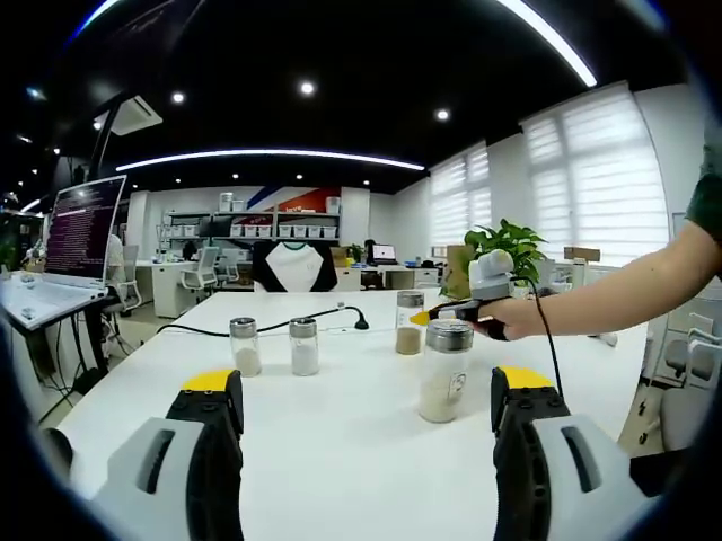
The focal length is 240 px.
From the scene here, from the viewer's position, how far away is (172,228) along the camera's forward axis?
13.138ft

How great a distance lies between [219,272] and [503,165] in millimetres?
4723

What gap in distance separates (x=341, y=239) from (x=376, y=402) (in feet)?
16.540

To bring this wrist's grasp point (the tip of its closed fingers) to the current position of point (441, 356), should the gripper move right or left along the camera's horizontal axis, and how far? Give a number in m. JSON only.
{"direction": "right", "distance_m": 0.078}

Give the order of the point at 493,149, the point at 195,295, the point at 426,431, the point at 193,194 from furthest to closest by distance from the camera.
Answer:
the point at 193,194, the point at 195,295, the point at 493,149, the point at 426,431

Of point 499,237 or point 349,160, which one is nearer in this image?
point 499,237

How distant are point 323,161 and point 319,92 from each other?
2.197 meters

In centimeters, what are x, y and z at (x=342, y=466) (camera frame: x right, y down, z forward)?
(-2.5, 18.6, 16.3)

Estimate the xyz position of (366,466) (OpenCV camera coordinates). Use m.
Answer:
(-0.003, 0.187, 0.165)

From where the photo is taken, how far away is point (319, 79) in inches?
79.59

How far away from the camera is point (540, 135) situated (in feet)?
6.121

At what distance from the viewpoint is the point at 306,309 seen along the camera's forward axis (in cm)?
79.2

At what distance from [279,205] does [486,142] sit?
4460mm

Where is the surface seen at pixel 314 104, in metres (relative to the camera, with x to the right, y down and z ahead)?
(-0.728, -2.150, 2.523)

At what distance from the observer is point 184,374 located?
26.4 centimetres

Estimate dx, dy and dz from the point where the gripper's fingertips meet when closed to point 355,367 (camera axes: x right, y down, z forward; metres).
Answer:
(-0.021, 0.122, 0.257)

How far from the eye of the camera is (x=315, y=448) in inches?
7.31

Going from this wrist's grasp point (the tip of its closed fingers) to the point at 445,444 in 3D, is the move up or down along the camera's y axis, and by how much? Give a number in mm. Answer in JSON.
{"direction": "down", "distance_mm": 137}

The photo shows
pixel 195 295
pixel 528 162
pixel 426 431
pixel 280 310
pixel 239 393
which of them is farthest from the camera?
pixel 195 295

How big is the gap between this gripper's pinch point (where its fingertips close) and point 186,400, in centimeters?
9.5

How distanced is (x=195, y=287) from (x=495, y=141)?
4.449 m

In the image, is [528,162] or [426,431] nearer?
[426,431]

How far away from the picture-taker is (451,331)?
0.225 metres

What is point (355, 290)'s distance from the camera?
2.944m

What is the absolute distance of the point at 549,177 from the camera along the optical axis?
1876mm

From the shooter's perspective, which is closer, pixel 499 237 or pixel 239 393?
pixel 239 393

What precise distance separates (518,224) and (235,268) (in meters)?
4.344
